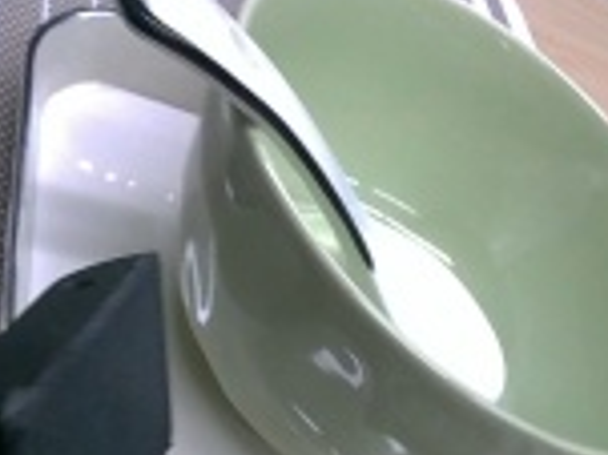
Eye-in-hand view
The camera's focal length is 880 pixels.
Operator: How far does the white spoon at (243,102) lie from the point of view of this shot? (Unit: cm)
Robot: 12.6 centimetres
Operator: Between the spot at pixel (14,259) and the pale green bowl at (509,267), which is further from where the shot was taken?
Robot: the pale green bowl at (509,267)
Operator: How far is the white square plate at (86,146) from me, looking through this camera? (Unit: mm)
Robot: 210 millimetres
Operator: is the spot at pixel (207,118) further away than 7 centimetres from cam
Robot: yes
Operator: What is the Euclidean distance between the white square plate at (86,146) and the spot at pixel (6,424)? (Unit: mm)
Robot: 154 millimetres
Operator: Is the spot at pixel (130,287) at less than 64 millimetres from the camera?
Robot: no
